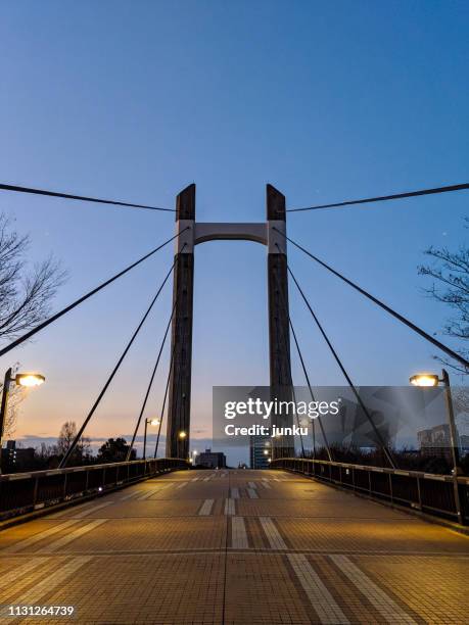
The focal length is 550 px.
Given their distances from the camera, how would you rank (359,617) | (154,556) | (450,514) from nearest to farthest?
(359,617), (154,556), (450,514)

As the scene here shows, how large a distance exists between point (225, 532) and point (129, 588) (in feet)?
11.0

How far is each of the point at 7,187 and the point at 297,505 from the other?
9.05 m

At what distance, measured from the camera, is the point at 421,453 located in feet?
92.7

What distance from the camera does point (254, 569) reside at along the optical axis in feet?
19.4

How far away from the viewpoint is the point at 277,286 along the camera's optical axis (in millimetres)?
40781

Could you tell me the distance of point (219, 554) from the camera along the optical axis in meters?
6.66

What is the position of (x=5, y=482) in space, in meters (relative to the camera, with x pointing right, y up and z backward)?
(-3.75, -2.79, -8.98)

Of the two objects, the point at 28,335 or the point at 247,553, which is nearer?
the point at 247,553

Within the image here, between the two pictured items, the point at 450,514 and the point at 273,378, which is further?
the point at 273,378

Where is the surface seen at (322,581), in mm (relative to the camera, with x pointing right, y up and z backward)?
(879, -2694, -5480)

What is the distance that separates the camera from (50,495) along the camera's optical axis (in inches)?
446

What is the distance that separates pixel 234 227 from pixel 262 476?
24.3 metres

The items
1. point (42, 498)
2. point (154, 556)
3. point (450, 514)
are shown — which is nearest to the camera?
point (154, 556)

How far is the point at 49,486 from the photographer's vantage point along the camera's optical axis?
37.0 feet

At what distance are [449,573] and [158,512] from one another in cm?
651

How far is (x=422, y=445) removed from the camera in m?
41.9

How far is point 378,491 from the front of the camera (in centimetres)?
1350

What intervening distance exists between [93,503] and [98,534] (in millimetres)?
4848

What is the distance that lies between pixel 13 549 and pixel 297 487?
11971 millimetres

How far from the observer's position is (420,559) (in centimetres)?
663

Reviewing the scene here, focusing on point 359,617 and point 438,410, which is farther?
point 438,410

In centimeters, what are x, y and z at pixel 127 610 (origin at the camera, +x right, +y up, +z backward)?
(-89, -247, -454)
